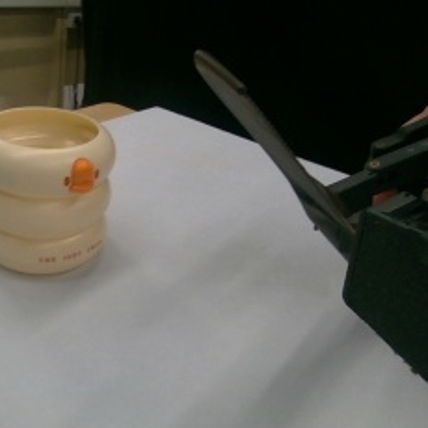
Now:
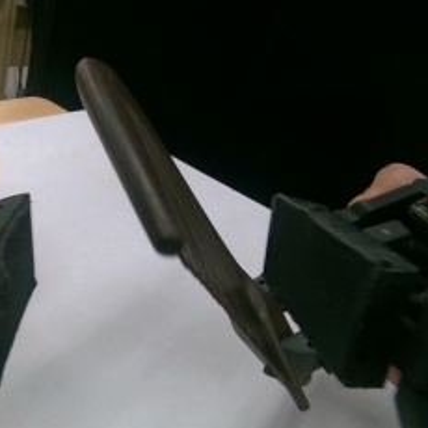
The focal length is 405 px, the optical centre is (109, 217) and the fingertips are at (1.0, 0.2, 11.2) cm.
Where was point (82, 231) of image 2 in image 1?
[175, 202]
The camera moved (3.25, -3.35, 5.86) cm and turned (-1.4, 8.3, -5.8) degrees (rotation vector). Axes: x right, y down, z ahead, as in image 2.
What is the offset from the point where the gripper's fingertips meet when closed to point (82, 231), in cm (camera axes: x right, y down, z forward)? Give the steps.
Match in image 1: (175, 202)
Lens distortion: small
With the camera's turn undone = (175, 202) rotated by (1.4, -8.3, 5.8) degrees = (118, 196)
Parallax in x = 118 - 82 = 36 px
Pixels from centre = 118 - 109 = 9 px
Depth = (focal length · move right - pixels from centre · move ahead) / parallax = (405 · 3.25 - 9 · 5.86) / 36 = (1316.25 - 52.74) / 36 = 1263.51 / 36 = 35.1 cm
Right of the camera = (x - centre x) · depth / focal length = (82 - 109) · 35.1 / 405 = -2.3 cm
Down from the camera = (y - centre y) · depth / focal length = (231 - 217) · 35.1 / 405 = 1.2 cm
Offset = (right, down, depth) - fingertips = (-2.3, 1.2, 35.1) - (1.0, 0.2, 11.2) = (-3.3, 1.0, 23.9) cm
Between the fingers? no
